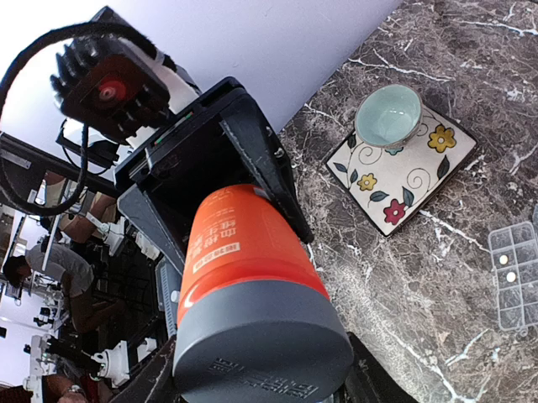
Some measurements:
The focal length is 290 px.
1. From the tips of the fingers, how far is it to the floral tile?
Roughly 16.0 inches.
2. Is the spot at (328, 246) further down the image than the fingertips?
No.
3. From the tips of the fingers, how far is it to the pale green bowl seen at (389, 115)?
Roughly 17.6 inches.
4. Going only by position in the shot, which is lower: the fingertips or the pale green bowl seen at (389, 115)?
The fingertips.
